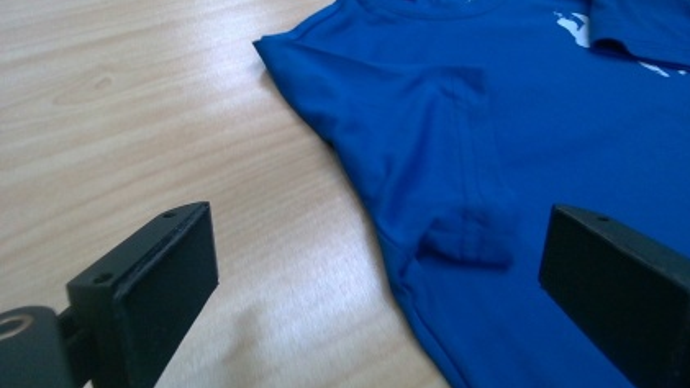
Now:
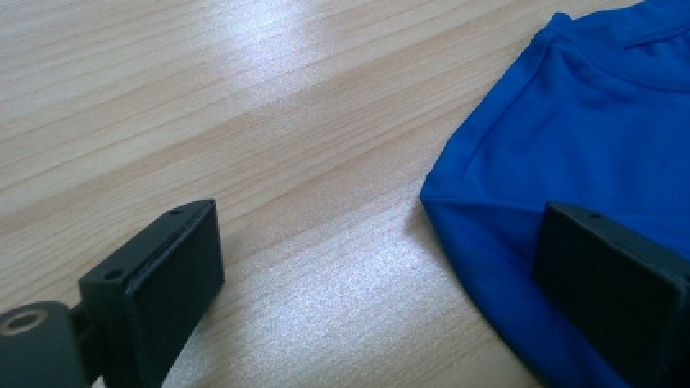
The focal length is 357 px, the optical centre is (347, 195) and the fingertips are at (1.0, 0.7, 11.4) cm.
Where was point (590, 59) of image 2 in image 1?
out of view
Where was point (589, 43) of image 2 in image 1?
out of view
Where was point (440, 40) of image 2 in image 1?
out of view
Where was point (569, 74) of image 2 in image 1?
[358, 6]
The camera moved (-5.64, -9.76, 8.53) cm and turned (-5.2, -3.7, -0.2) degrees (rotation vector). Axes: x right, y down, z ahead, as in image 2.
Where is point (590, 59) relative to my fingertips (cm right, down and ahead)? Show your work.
Same point in image 1: out of view, so can't triangulate
Estimated depth ~ 12.9 cm
Right of the camera = (x - centre x) * depth / focal length = (590 - 347) * 12.9 / 357 = 8.8 cm
Down from the camera = (y - centre y) * depth / focal length = (59 - 195) * 12.9 / 357 = -4.9 cm
From the fingertips = (right, down, depth) - fingertips = (8.8, -4.9, 12.9) - (1.0, 0.7, 11.4) = (7.8, -5.6, 1.5) cm
If I closed now, would that point be between the fingertips? no
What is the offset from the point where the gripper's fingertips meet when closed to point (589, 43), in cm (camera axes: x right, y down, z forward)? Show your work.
Same point in image 1: out of view, so can't triangulate
Estimated depth ~ 13.2 cm
Right of the camera = (x - centre x) * depth / focal length = (589 - 347) * 13.2 / 357 = 8.9 cm
Down from the camera = (y - centre y) * depth / focal length = (43 - 195) * 13.2 / 357 = -5.6 cm
From the fingertips = (right, down, depth) - fingertips = (8.9, -5.6, 13.2) - (1.0, 0.7, 11.4) = (7.9, -6.3, 1.8) cm
If I closed now, would that point be between the fingertips? no
